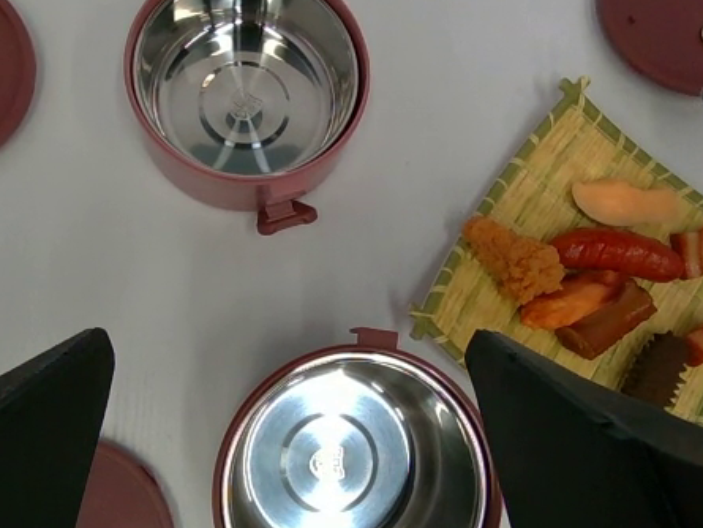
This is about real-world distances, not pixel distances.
How far do you reckon pixel (x=667, y=331) is from pixel (x=632, y=133)? 147 millimeters
how far apart pixel (x=514, y=514) and pixel (x=684, y=413) 363 millimeters
how far is it pixel (x=471, y=280) to pixel (x=485, y=414) 274 millimeters
camera to pixel (x=471, y=280) longer than camera to pixel (x=114, y=489)? (yes/no) Yes
